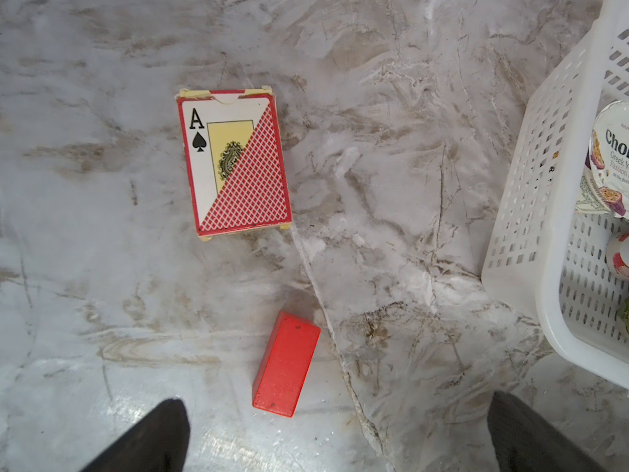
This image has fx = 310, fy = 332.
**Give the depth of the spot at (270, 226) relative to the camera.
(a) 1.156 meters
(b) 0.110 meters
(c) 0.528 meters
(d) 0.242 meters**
d

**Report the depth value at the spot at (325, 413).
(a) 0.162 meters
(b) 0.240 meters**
b

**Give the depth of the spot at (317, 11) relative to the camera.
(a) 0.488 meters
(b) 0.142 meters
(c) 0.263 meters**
c

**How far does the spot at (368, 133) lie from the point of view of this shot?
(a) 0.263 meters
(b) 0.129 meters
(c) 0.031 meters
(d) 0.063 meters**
a

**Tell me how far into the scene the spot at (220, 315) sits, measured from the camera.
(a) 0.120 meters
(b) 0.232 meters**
b

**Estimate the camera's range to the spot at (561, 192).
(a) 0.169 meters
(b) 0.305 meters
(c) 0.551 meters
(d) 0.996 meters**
a

